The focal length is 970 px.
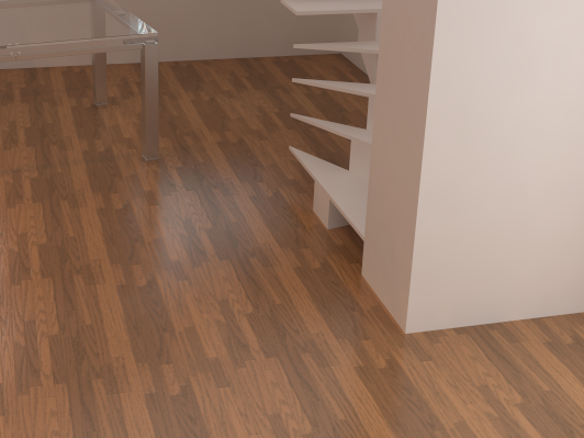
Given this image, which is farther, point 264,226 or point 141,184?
point 141,184

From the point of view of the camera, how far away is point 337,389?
3632mm

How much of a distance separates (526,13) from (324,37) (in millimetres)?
4164

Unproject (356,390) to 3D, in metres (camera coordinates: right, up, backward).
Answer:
(0.23, -0.62, -3.63)

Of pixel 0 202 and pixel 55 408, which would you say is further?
pixel 0 202

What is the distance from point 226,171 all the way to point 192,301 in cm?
142

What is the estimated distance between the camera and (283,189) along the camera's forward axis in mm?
5235

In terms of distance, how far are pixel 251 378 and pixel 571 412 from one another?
115cm

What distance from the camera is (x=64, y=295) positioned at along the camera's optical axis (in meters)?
4.13

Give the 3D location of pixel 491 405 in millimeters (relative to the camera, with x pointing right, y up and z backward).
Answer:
(712, -665, -3593)

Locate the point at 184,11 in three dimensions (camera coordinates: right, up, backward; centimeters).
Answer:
(-80, 155, -718)

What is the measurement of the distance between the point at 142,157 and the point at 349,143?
1.26m

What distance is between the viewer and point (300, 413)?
3.49m

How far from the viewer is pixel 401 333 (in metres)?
4.00

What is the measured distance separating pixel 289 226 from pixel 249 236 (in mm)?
227

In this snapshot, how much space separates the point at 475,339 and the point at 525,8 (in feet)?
4.37

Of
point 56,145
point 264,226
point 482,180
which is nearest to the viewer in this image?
point 482,180

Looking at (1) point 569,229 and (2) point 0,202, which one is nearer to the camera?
(1) point 569,229

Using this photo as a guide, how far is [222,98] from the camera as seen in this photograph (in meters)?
6.57

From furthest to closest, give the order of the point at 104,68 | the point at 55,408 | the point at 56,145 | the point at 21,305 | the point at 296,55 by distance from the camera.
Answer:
1. the point at 296,55
2. the point at 104,68
3. the point at 56,145
4. the point at 21,305
5. the point at 55,408

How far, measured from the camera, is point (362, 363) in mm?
3787

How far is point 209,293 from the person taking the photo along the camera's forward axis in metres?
4.21

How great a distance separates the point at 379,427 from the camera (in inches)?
136
